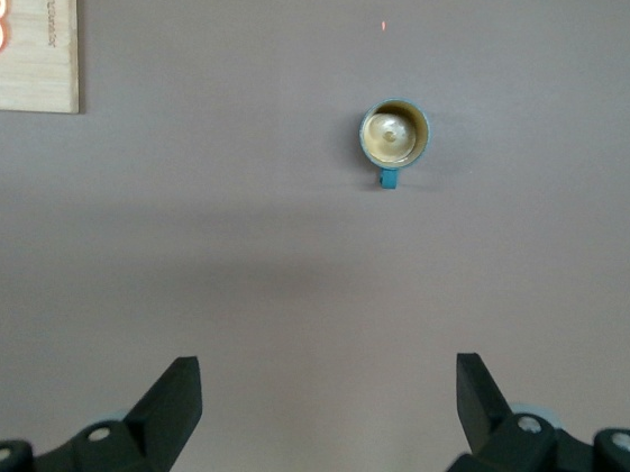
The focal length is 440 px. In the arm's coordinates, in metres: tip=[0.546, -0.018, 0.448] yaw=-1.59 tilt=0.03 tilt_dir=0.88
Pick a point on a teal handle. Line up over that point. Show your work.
Teal handle: pixel (389, 174)
Spot straight below the gripper: (355, 215)
Offset right in the picture ≈ 0.046 m
Offset up in the picture ≈ 0.058 m
Picture right, in the arm's axes = (cos(yaw), sin(yaw)) = (cos(-1.59), sin(-1.59)) = (-0.019, -1.000)
Picture up, in the arm's axes = (-sin(yaw), cos(yaw)) = (1.000, -0.019)
Move = offset right × picture right + offset up × picture up = 0.046 × (-0.019, -1.000) + 0.058 × (1.000, -0.019) = (0.057, -0.047) m
New position = tip + move = (0.546, -0.018) + (0.057, -0.047) = (0.603, -0.065) m
Length of the move = √(0.057² + (-0.047)²) = 0.074 m
Lined up already (within 0.02 m)? 0.074 ≥ 0.02, so no
